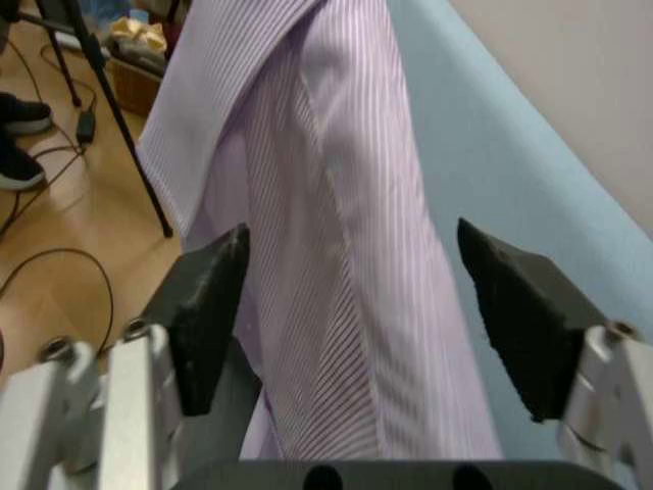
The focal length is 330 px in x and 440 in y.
The depth of the surface at [532, 322] is 10 centimetres.
